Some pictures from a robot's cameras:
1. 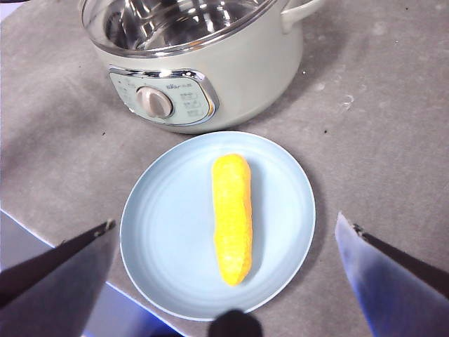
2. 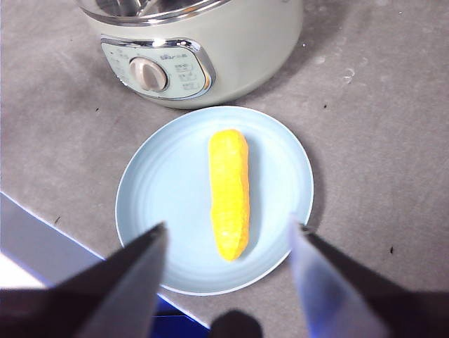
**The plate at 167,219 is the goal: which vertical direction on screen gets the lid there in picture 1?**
down

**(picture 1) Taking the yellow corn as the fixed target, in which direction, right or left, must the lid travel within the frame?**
right

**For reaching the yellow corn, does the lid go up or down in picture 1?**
down

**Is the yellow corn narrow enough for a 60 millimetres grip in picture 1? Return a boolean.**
True

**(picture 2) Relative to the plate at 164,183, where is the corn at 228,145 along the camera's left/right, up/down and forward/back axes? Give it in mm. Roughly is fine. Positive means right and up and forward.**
71, 39, -38

